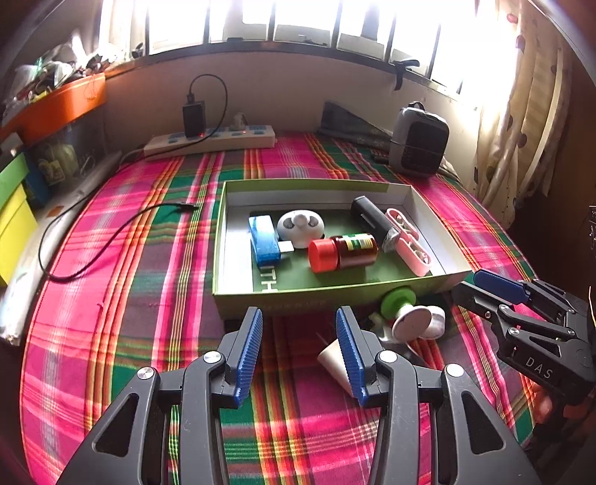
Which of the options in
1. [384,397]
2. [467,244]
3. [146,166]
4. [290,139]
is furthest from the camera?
[290,139]

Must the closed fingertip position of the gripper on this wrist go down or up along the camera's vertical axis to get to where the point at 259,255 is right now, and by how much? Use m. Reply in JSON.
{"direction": "up", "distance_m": 0.033}

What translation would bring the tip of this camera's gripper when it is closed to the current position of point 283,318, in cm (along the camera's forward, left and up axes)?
(4.4, 1.1, -1.6)

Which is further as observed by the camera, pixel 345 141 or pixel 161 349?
pixel 345 141

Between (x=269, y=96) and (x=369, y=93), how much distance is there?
0.238m

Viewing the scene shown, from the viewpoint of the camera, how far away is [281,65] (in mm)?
368

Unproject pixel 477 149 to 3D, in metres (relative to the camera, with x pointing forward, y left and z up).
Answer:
(0.436, -0.493, 0.284)

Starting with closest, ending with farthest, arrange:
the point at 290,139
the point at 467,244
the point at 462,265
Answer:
the point at 462,265 < the point at 467,244 < the point at 290,139

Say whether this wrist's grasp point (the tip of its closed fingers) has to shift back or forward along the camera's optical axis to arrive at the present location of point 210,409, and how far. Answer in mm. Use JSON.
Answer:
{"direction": "back", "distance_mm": 78}

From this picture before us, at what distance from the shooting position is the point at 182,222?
0.236 metres

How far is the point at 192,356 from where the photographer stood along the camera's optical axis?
144mm

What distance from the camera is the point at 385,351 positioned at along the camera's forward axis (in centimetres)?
7.9

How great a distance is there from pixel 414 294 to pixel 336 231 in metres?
0.111

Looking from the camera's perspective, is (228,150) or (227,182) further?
(228,150)

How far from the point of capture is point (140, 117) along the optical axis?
363mm

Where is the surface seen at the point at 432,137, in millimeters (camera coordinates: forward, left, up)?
(332, -249, 214)

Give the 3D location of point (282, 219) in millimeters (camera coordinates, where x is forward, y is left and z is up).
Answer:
(225, 15, 33)

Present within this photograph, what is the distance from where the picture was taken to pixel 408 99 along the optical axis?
44.7 centimetres

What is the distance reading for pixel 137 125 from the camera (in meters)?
0.374

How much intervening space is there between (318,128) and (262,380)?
1.727 feet

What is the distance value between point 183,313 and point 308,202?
7.39 inches

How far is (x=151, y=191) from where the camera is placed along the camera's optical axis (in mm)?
275

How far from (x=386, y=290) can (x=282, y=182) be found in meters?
0.160

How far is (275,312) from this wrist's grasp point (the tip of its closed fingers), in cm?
4.0

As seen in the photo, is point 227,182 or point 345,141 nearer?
point 227,182

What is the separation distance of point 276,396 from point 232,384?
0.269 ft

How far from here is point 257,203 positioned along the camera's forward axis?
0.861 ft
